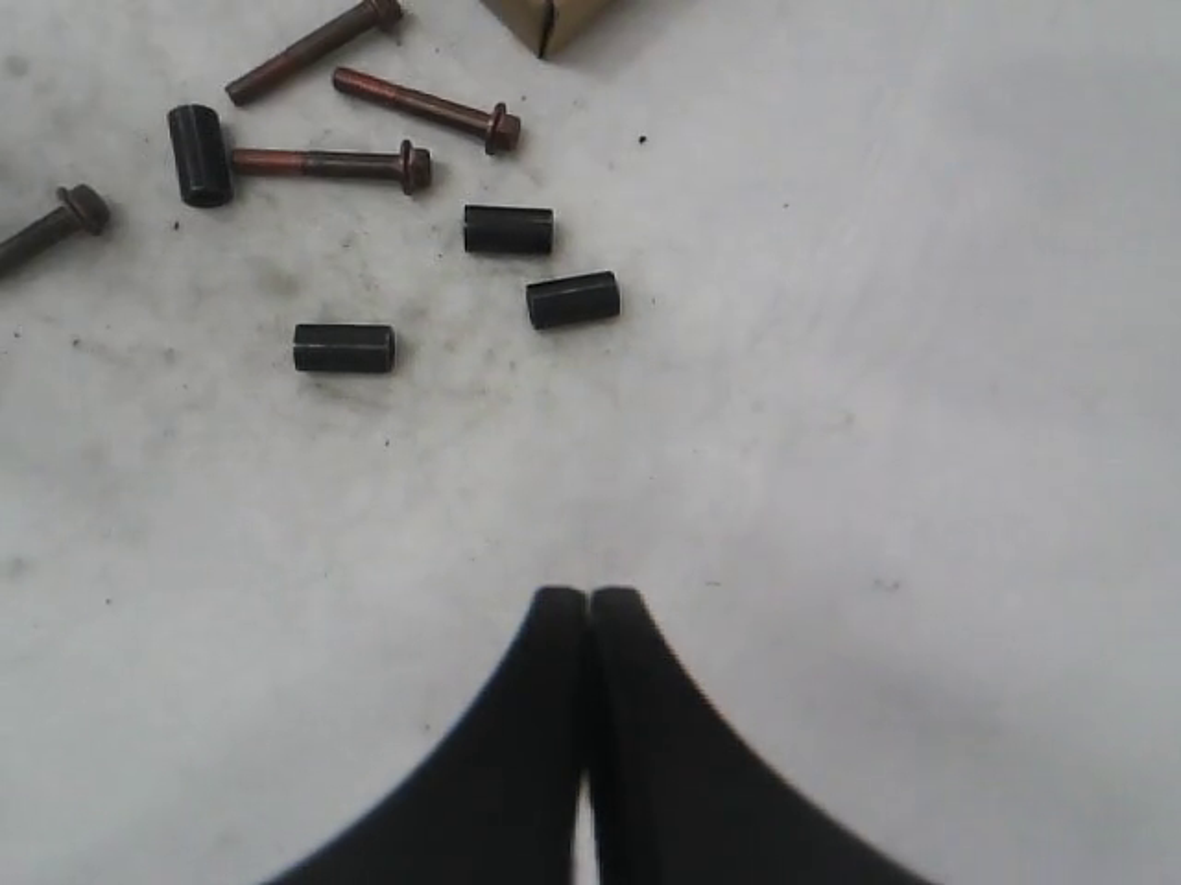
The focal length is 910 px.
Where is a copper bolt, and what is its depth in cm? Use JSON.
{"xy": [408, 166], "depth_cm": 34.1}
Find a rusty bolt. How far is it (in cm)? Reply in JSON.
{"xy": [83, 211], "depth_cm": 32.8}
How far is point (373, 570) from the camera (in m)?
0.33
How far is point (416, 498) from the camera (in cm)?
33.9
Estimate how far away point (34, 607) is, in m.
0.32
